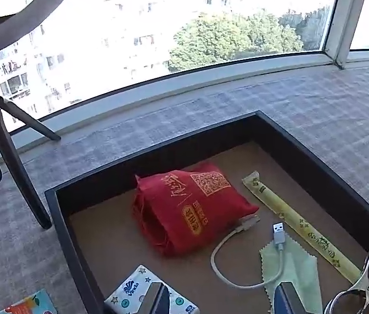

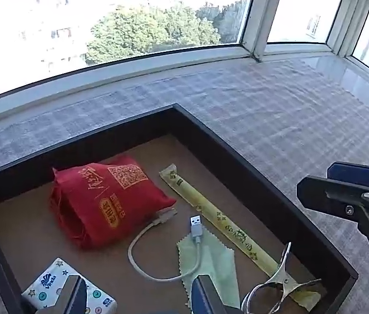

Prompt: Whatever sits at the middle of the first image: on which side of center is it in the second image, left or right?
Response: Left.

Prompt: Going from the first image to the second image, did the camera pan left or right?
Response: Right.

